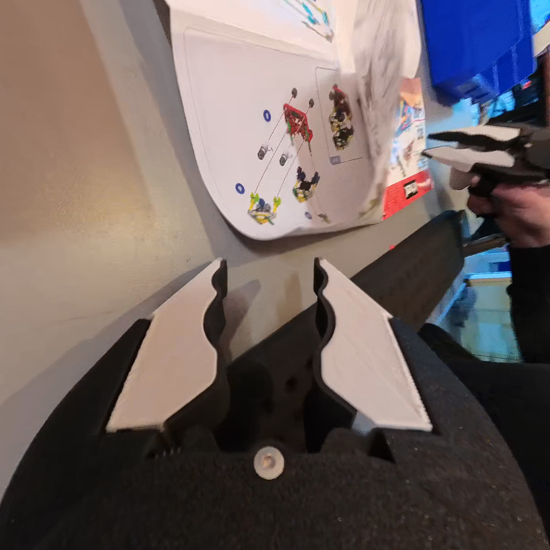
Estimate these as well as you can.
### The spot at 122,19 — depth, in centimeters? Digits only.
13.2

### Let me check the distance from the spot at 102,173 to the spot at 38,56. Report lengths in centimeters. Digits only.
4.5

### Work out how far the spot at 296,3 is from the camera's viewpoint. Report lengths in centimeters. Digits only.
21.5

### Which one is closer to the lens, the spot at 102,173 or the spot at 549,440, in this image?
spot at 102,173

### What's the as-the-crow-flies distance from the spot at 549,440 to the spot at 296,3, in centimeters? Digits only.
37.1

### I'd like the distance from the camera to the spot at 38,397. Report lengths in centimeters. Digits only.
10.0

